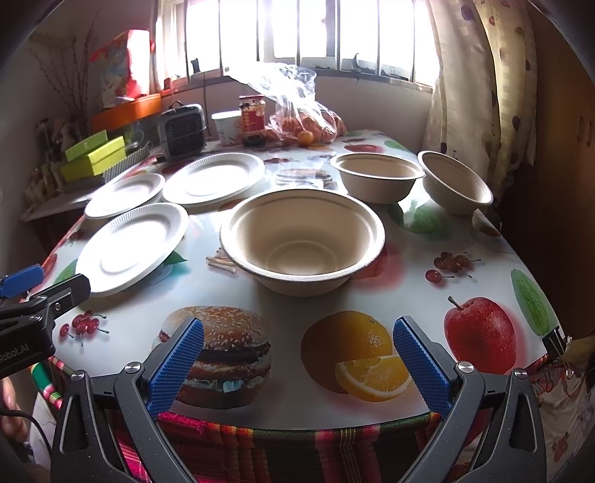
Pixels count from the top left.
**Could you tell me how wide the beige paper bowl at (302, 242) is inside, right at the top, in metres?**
0.12

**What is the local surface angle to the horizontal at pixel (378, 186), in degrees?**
65

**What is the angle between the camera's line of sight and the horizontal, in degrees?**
39

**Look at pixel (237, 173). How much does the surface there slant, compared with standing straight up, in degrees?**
78

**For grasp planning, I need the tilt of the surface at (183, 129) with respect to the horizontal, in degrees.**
89

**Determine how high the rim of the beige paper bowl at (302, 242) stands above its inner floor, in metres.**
0.05

